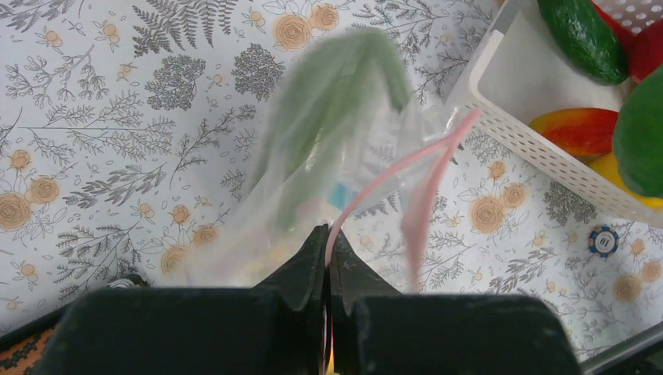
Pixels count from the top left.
[INFO] point (464, 169) depth value: 40.4 centimeters.
[INFO] point (615, 248) camera distance: 42.9 centimeters.
[INFO] Distance (point (198, 323), point (233, 83)): 37.7 centimeters.
